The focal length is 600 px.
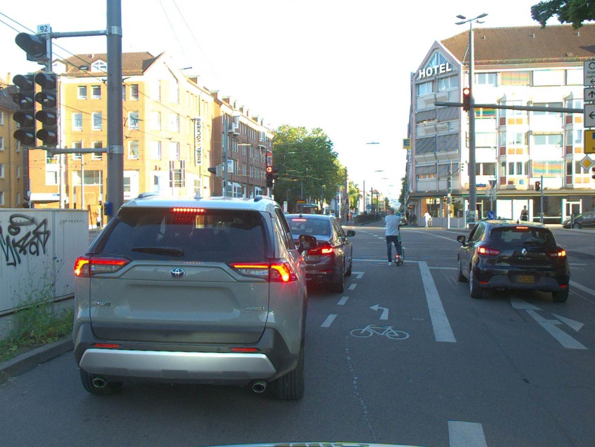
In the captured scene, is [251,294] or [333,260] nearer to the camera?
[251,294]

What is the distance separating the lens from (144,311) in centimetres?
425

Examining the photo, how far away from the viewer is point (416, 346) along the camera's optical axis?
726 cm

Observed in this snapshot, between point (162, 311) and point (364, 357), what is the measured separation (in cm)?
303

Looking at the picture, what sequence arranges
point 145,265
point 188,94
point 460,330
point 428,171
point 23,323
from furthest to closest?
point 188,94, point 428,171, point 460,330, point 23,323, point 145,265

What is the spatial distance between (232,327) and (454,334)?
460cm

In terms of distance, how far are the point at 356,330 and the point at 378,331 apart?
30cm

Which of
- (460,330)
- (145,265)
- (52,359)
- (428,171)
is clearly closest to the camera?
(145,265)

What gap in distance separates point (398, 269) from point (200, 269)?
12.9 meters

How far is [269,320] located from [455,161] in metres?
63.7

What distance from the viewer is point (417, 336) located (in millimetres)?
7783

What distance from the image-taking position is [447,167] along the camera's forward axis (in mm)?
62265

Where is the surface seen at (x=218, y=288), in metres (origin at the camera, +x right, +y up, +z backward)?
(-0.56, -0.44, -4.25)

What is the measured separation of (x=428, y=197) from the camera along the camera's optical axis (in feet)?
226

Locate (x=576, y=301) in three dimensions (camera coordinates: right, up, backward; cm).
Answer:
(516, -138, -1119)

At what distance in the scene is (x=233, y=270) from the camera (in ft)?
13.9

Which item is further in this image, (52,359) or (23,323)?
(23,323)

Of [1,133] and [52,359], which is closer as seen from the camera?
[52,359]

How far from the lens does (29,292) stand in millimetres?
6724

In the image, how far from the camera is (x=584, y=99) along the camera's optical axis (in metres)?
22.4

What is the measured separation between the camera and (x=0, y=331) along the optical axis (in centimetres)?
630

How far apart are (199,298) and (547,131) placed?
217 ft

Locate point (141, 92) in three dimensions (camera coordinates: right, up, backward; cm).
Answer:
(-1803, 1444, -6919)
